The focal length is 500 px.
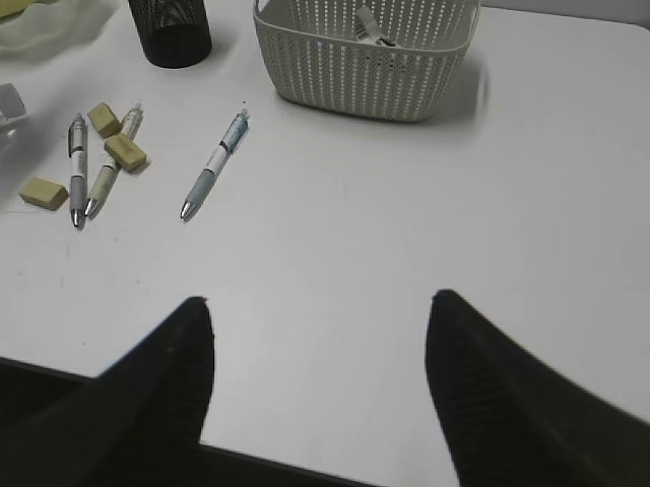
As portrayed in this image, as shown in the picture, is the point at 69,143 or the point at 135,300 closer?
the point at 135,300

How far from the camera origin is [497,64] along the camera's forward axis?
0.564 m

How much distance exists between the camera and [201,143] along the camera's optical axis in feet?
1.587

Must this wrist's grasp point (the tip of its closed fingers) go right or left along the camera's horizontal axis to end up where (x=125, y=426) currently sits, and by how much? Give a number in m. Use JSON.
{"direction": "left", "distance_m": 0.027}

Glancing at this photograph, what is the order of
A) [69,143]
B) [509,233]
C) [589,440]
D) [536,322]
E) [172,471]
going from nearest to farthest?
[589,440] < [172,471] < [536,322] < [509,233] < [69,143]

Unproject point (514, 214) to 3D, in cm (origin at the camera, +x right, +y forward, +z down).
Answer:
(16.0, 42.7, -0.9)

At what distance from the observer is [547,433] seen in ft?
0.215

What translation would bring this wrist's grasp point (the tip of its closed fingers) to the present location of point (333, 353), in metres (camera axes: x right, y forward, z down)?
(0.006, 0.228, 0.065)

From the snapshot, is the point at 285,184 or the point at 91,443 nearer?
the point at 91,443

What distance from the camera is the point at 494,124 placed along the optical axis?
501 mm

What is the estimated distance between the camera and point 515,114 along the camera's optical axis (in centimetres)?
51.1

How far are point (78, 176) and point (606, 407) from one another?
466 millimetres

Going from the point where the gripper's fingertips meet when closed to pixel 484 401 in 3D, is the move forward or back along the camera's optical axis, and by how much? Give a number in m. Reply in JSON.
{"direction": "back", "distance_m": 0.035}

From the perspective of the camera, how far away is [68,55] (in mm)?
574

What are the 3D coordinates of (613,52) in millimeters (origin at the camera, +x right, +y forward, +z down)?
(330, 577, -198)

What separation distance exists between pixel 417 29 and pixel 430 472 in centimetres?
44.7

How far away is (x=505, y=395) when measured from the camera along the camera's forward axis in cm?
7.7

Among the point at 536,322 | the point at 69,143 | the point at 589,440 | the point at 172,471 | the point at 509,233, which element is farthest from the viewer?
the point at 69,143

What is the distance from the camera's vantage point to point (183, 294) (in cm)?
37.9

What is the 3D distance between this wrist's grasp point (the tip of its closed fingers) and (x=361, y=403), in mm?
228

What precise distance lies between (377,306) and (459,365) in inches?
10.88

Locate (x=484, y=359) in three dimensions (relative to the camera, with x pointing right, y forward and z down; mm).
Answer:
(27, 87, 23)

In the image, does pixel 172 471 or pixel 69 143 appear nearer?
pixel 172 471

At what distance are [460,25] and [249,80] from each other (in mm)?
228

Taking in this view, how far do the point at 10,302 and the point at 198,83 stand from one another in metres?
0.286

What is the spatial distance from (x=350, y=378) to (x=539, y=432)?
11.14 inches

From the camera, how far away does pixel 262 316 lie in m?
0.367
